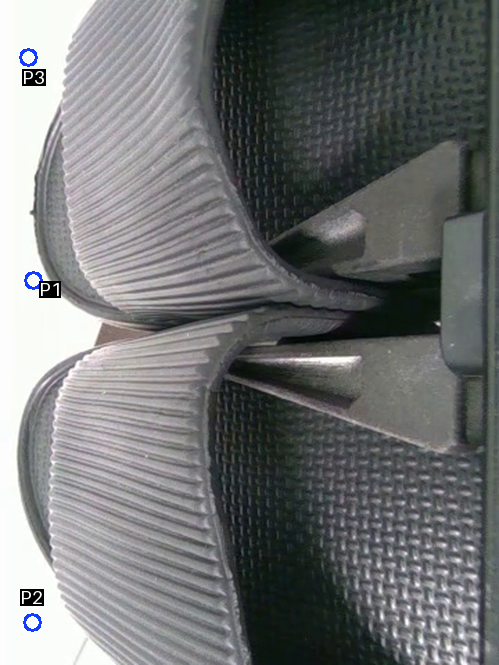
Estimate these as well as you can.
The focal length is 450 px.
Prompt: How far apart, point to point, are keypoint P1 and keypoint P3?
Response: 20.0 cm

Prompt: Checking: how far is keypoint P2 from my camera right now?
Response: 39.5 cm

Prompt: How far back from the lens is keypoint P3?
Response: 40.3 cm

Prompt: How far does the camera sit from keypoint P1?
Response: 37.4 cm

